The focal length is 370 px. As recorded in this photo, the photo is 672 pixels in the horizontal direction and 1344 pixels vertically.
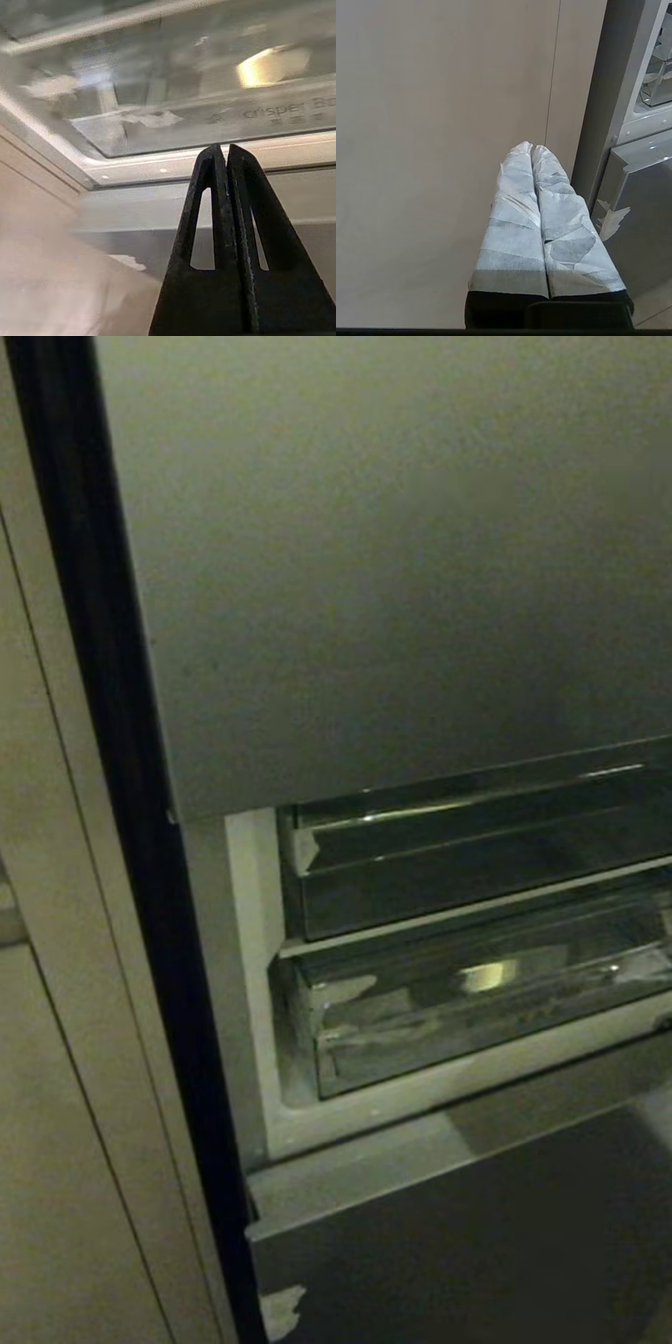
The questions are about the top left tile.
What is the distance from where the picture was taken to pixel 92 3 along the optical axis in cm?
29.0

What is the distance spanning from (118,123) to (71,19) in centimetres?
13.0

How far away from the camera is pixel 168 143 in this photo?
429 mm

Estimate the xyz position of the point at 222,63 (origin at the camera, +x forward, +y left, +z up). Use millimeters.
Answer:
(325, -48, 92)

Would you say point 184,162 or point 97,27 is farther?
point 184,162

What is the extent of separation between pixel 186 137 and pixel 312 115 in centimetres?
13.6

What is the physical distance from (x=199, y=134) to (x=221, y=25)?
13.8 centimetres

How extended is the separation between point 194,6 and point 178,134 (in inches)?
6.17

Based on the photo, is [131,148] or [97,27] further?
[131,148]

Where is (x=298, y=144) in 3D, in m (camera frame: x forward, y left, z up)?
(0.376, -0.136, 0.024)

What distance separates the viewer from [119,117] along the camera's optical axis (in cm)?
40.4

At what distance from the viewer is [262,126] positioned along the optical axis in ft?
1.258

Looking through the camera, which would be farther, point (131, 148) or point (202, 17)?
point (131, 148)

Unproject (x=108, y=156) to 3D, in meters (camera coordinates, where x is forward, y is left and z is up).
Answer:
(0.463, 0.072, 0.015)

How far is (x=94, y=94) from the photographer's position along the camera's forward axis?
1.238ft

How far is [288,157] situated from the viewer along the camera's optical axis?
0.389m

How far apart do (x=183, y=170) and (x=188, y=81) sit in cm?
11.9

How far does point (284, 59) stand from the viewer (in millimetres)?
313

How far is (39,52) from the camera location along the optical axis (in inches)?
13.40

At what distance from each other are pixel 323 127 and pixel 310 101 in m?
0.039

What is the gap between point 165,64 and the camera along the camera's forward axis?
0.334m
